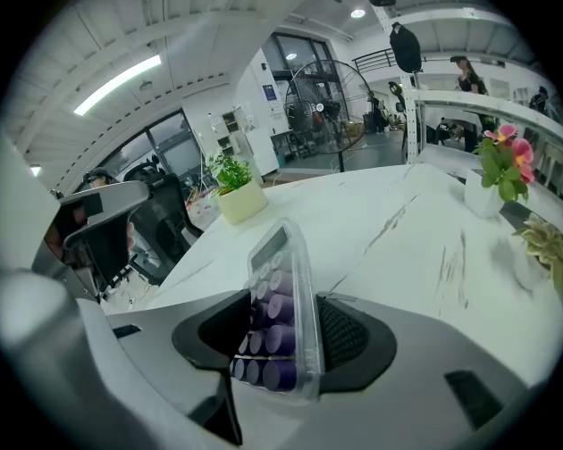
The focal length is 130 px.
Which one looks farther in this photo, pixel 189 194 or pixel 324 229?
pixel 189 194

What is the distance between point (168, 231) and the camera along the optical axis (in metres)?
0.733

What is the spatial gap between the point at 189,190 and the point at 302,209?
343.8cm

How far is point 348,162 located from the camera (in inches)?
78.50

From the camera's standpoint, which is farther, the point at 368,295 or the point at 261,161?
the point at 261,161

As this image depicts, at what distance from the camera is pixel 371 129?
4.054m

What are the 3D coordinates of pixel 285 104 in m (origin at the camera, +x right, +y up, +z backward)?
(0.102, 3.322, -3.003)

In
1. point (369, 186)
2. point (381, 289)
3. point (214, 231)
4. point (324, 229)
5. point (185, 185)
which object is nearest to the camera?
point (381, 289)

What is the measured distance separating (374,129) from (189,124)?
20.238 feet

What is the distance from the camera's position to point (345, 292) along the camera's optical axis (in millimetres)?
122

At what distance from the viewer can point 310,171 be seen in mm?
2217

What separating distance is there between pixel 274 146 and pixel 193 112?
6.750 feet

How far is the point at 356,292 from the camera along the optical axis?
0.118 m

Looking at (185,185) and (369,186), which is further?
(185,185)

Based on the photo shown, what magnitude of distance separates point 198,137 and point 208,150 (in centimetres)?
32.6

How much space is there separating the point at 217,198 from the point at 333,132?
3.875 feet

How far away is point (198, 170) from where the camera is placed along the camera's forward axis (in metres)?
2.769

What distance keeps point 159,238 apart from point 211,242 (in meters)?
0.683

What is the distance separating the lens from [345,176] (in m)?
0.352

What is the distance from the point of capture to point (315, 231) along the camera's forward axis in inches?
8.38

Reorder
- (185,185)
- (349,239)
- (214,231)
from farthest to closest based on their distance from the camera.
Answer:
(185,185)
(214,231)
(349,239)

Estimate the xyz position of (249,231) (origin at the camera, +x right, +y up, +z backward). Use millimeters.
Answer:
(-67, -14, -278)

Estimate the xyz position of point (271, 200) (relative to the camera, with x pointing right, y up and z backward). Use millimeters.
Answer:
(-29, 68, -370)
